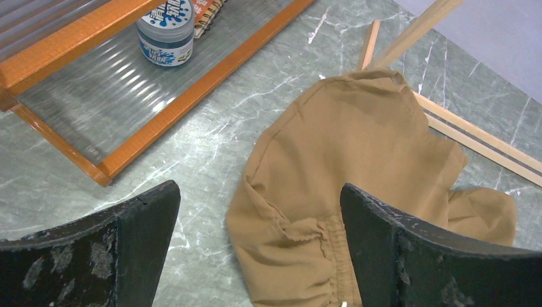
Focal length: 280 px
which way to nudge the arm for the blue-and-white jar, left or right Easy: left.
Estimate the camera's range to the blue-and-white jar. I'd estimate 29.4 cm.
